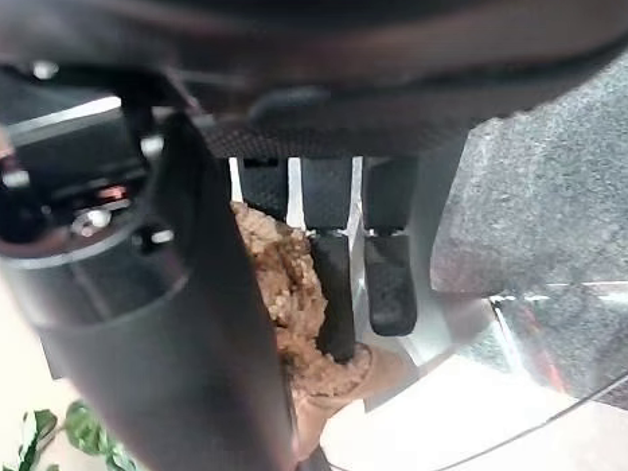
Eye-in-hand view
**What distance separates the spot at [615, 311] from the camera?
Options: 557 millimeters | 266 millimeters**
557 millimeters

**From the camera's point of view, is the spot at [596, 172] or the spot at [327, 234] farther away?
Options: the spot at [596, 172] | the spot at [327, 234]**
the spot at [596, 172]

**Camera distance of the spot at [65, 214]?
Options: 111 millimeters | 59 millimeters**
59 millimeters

